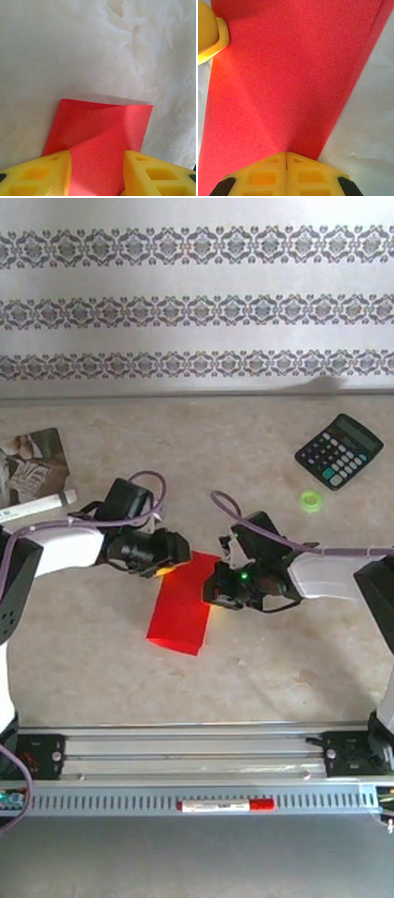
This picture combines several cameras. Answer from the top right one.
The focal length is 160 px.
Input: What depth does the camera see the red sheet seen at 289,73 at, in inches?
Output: About 3.0 inches.
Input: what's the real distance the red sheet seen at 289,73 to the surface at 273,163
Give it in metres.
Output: About 0.043 metres.
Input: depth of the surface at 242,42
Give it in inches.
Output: About 3.6 inches.
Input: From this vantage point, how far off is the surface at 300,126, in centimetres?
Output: About 8.1 centimetres.
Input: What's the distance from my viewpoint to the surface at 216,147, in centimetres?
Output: About 14.3 centimetres.
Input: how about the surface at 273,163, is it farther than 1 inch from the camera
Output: Yep.
